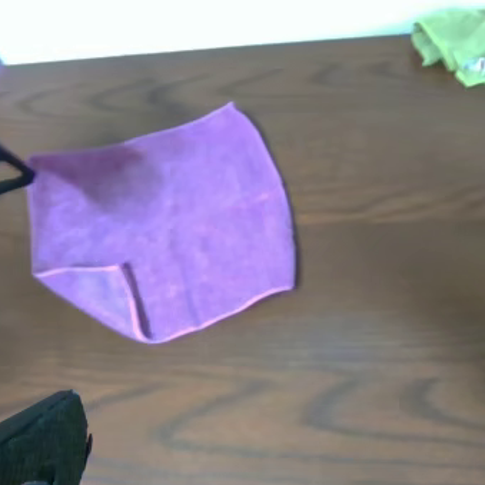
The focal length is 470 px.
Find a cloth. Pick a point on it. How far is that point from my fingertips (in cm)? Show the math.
Where the fingertips would meet: pixel (302, 425), depth ≈ 9.5 cm
Cloth: pixel (162, 238), depth ≈ 53.8 cm
Ahead = object depth - fingertip depth = 53.8 - 9.5 = 44.3 cm
Right of the fingertips ≈ -16.3 cm
Down from the fingertips ≈ -5.4 cm
Straight-line distance = √(ahead² + right² + down²) = √(44.3² + (-16.3)² + (-5.4)²) = 47.5 cm
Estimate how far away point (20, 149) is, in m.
0.64
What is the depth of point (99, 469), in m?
0.41
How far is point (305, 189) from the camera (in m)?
0.56
